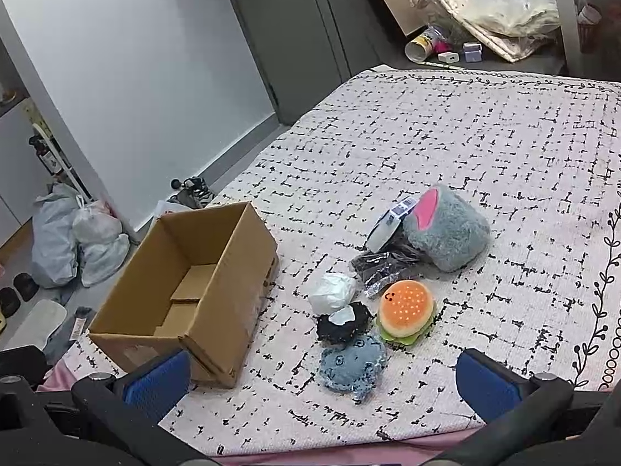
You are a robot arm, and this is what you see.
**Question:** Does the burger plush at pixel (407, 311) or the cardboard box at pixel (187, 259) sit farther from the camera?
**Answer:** the cardboard box

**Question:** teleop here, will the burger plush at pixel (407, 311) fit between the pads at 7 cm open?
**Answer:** yes

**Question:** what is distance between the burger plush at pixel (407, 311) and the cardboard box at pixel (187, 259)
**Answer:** about 34.8 cm

